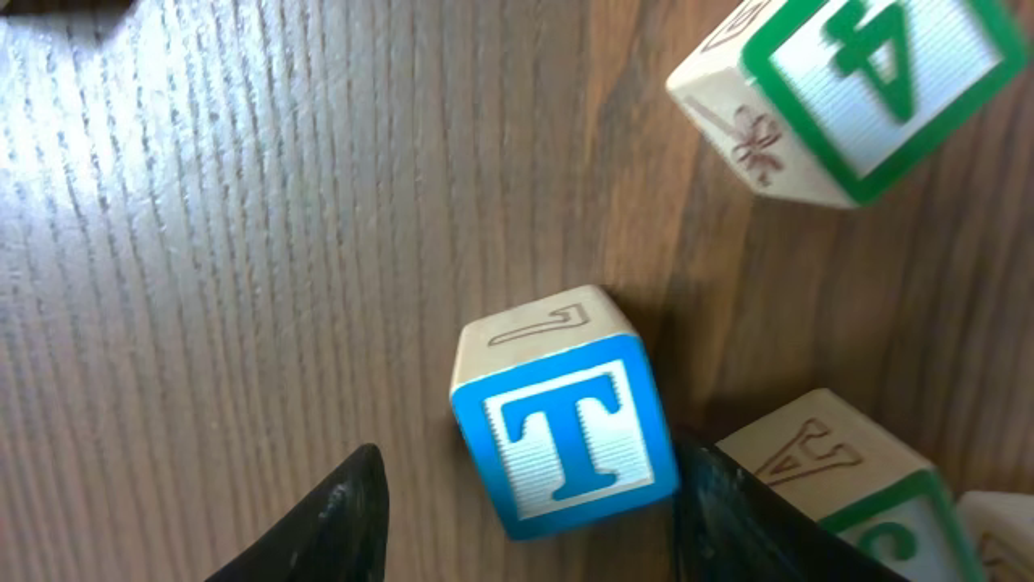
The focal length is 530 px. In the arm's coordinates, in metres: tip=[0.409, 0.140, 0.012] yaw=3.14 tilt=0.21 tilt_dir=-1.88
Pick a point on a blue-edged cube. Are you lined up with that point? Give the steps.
Blue-edged cube: at (554, 393)
Where the gripper would land: (510, 481)
Error right in the image ≈ 0.007 m
Error up in the image ≈ 0.022 m
Image right, in the arm's axes = (cos(yaw), sin(yaw)) = (cos(3.14), sin(3.14)) = (-1.000, 0.002)
Image up, in the arm's axes = (-sin(yaw), cos(yaw)) = (-0.002, -1.000)
Move = error right * image right + error up * image up = 0.007 * (-1.000, 0.002) + 0.022 * (-0.002, -1.000) = (-0.007, -0.022) m
Target = tip + move = (0.409, 0.140) + (-0.007, -0.022) = (0.402, 0.118) m
Distance to move = sqrt((-0.007)^2 + (-0.022)^2) = 0.023 m
Lined up (within 0.02 m)? 0.023 >= 0.02, so no
